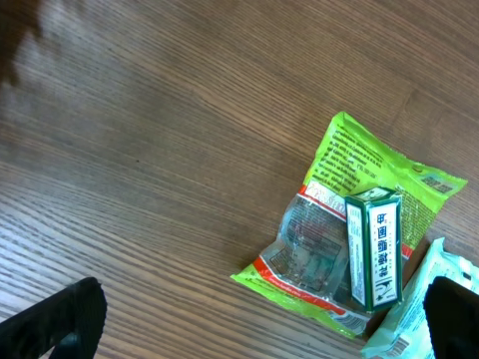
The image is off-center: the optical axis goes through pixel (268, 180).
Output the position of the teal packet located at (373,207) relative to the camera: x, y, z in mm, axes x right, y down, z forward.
[78, 20, 237]
